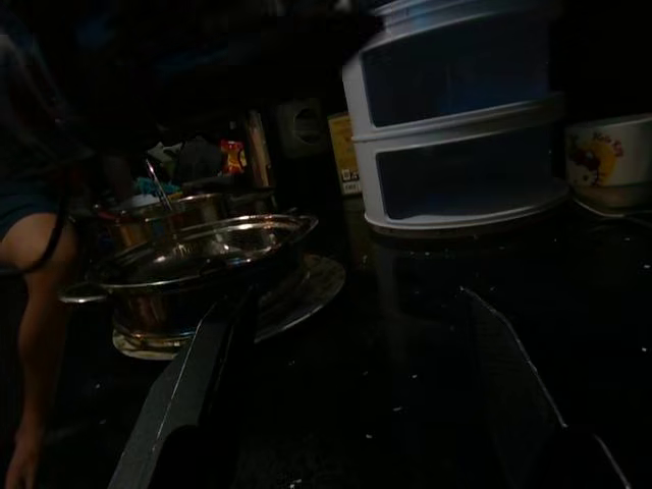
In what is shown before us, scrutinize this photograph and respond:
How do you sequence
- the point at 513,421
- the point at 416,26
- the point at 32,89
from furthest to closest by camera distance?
the point at 416,26, the point at 32,89, the point at 513,421

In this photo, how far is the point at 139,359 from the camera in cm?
29.5

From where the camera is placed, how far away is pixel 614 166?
1.301 ft

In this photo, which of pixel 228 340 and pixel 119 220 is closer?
pixel 228 340

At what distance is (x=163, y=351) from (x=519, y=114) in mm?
360

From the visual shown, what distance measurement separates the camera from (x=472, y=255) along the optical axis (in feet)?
1.22

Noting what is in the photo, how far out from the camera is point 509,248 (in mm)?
368

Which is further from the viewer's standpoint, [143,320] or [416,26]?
[416,26]

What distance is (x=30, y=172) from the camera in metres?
0.19

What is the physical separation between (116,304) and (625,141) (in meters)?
0.46

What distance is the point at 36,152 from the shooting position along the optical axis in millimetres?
177

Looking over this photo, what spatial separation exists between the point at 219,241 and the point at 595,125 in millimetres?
386

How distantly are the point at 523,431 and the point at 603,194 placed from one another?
0.42 m

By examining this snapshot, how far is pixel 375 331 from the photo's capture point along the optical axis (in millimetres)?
270

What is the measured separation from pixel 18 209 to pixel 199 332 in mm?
915

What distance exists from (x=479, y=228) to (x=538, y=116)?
116 mm

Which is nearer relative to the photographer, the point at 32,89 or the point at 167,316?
the point at 32,89

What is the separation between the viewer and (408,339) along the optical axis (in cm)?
25.2

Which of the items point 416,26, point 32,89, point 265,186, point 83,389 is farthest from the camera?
point 265,186

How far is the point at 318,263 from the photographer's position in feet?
1.28

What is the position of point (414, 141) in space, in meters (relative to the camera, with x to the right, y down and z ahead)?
(0.090, -0.088, 0.414)

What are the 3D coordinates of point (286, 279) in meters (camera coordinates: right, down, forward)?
(-0.028, 0.038, 0.313)

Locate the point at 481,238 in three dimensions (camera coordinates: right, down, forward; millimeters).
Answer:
(154, 9, 405)
